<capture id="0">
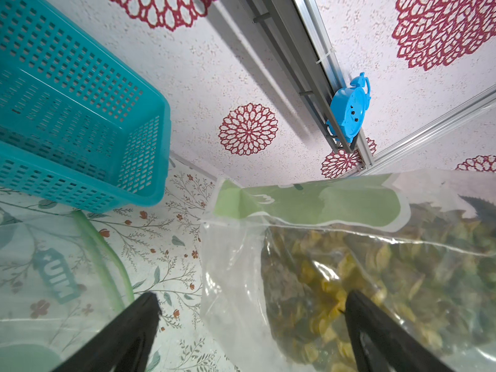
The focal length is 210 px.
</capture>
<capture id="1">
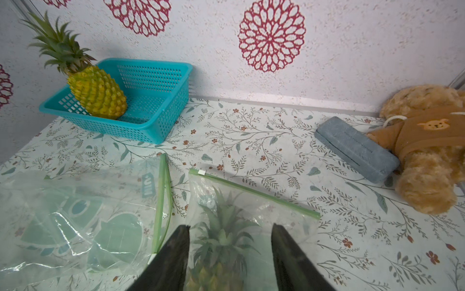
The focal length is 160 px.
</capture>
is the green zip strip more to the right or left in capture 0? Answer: left
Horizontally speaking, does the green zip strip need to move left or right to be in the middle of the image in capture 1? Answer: left
